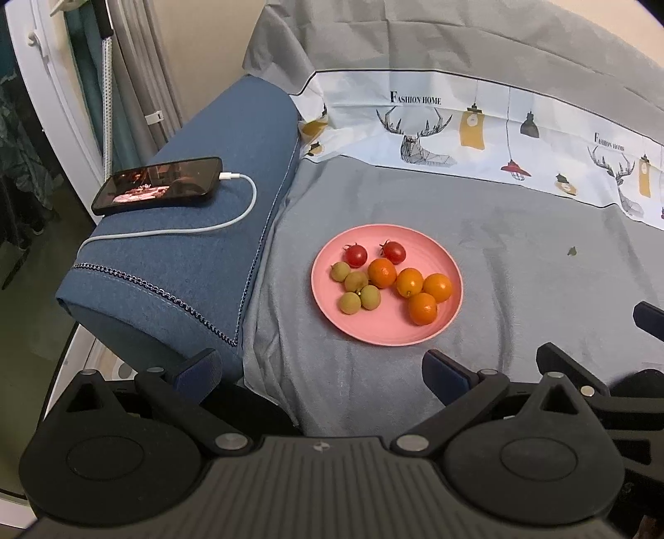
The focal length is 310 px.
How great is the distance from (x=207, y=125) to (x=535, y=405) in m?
0.526

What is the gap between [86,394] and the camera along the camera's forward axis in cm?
7.1

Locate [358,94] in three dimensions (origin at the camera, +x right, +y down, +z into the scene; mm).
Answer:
(80, -431, 633)

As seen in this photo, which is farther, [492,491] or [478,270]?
[478,270]

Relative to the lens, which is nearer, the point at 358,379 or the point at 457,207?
the point at 358,379

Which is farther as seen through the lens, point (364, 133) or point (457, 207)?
point (364, 133)

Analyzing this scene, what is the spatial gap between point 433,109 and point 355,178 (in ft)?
0.942

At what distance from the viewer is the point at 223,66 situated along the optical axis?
788 mm

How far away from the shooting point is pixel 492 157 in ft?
1.988

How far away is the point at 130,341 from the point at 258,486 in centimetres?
27.3

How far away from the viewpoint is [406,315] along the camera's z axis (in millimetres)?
379

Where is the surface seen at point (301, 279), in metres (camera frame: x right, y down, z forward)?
(-0.029, 0.002, 0.409)

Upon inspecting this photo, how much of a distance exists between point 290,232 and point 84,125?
2.804ft

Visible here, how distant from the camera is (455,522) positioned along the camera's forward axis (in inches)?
1.41

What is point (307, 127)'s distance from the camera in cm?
64.3

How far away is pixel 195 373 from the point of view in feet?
0.366

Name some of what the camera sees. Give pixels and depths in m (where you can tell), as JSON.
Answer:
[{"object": "white cable", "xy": [236, 220]}, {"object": "printed deer-and-lamp fabric", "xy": [477, 137], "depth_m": 0.630}, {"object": "blue denim-like cushion", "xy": [199, 265], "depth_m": 0.285}, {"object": "phone", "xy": [157, 184], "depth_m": 0.307}, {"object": "round pink plate", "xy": [419, 333], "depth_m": 0.360}]

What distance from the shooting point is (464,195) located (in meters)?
0.537
